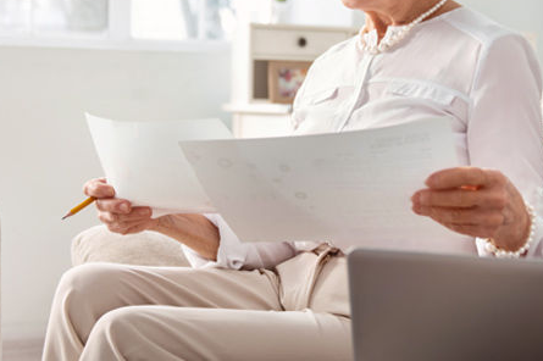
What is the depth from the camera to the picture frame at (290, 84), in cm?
332.8
